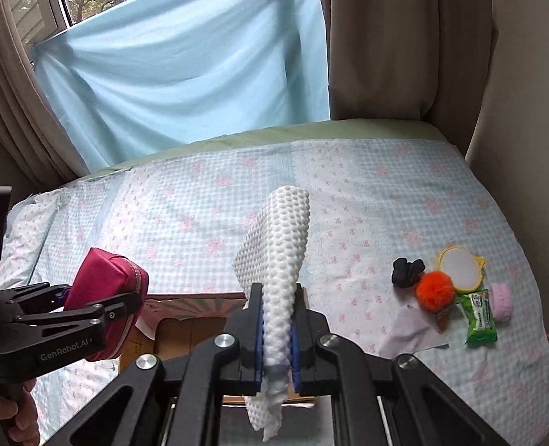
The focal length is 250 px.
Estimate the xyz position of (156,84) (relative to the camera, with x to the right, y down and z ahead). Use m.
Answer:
(-0.484, -0.573, 0.847)

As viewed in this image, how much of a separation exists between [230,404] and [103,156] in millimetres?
1345

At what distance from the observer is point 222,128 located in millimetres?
1051

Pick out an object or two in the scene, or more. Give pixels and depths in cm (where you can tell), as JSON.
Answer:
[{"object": "orange fluffy pom-pom", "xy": [437, 286], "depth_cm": 36.1}, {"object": "green wipes packet", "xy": [480, 317], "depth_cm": 31.9}, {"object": "thin grey cloth", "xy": [412, 327], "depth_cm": 37.4}, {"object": "light blue sheet", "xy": [191, 77], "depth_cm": 84.3}, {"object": "pink knitted roll", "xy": [503, 302]}, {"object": "white dimpled paper towel", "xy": [280, 271], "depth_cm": 10.7}]

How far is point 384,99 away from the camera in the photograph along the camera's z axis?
2.374 ft

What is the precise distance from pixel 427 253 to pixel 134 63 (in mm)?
1174

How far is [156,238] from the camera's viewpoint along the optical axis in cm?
60.2

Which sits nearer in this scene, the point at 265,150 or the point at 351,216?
the point at 351,216

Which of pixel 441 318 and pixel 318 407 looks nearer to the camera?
pixel 318 407

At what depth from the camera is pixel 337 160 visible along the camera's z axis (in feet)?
2.164

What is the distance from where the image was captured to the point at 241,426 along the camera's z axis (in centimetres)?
32.2

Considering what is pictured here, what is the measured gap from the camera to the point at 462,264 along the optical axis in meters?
0.409

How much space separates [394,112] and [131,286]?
902 mm

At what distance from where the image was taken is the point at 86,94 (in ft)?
2.655

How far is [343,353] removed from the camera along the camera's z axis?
0.221 ft

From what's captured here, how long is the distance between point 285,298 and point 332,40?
2.586ft

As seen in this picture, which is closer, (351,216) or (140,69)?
(351,216)

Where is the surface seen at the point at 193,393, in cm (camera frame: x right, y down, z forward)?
(-2.0, 4.2, 5.0)
